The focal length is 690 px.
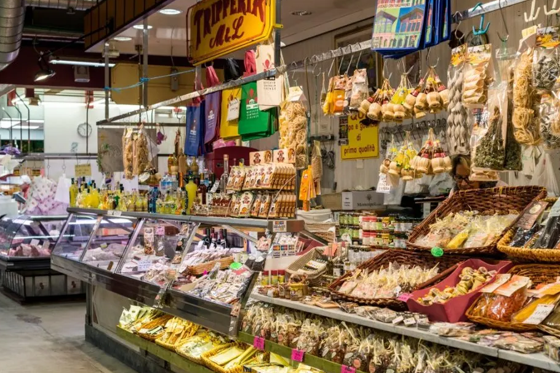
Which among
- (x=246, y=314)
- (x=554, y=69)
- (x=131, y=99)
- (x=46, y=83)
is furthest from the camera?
(x=46, y=83)

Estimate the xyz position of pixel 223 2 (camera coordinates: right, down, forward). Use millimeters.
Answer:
(-470, -1522, 5769)

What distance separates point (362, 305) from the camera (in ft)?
11.2

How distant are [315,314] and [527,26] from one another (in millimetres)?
3986

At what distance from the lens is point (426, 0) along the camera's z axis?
135 inches

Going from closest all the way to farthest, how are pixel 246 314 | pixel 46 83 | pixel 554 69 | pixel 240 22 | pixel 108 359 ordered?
1. pixel 554 69
2. pixel 246 314
3. pixel 240 22
4. pixel 108 359
5. pixel 46 83

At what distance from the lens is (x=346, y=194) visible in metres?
8.00

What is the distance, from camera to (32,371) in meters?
6.66

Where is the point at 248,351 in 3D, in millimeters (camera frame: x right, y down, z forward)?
(-206, 1097, 4588)

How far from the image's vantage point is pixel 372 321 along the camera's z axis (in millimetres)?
3192

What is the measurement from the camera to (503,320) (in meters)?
2.81

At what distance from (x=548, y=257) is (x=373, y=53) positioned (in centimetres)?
586

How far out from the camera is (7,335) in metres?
8.31

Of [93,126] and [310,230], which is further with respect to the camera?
[93,126]

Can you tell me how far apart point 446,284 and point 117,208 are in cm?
509

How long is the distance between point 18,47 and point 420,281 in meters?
8.35

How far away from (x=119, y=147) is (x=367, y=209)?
121 inches

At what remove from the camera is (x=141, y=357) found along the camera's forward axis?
21.1ft

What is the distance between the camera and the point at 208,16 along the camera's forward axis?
6.06 meters

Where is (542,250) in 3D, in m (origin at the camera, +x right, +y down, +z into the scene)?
(1.12, 0.27, 2.94)

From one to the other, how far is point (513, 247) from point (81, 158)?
10924mm

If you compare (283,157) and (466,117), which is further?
(283,157)

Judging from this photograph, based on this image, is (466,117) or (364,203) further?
(364,203)
